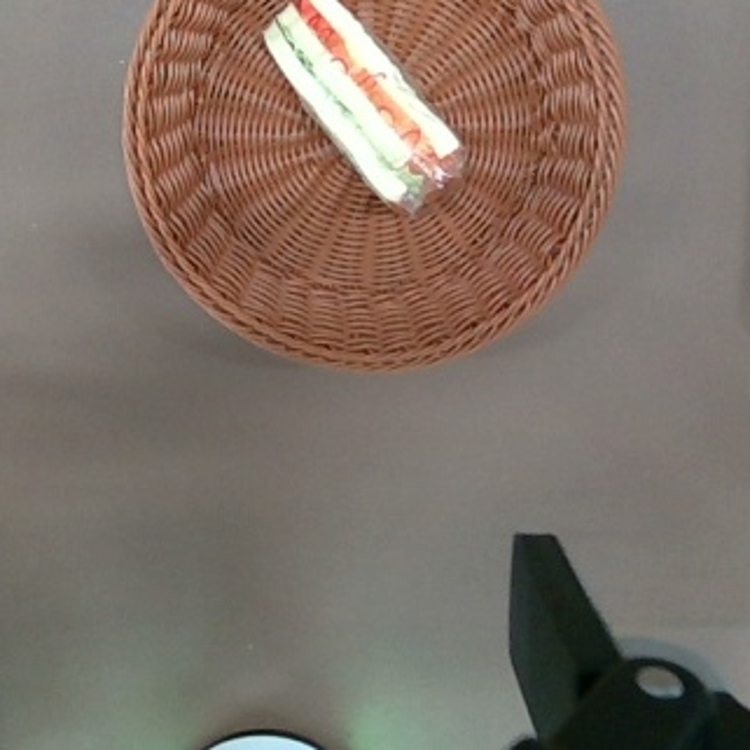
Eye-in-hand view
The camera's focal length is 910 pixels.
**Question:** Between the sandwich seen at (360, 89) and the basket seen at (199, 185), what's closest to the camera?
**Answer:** I'd say the sandwich.

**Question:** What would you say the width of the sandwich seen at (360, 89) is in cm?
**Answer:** About 5.2 centimetres.

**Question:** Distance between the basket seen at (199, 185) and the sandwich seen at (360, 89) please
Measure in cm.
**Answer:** Somewhere around 14.3 centimetres.

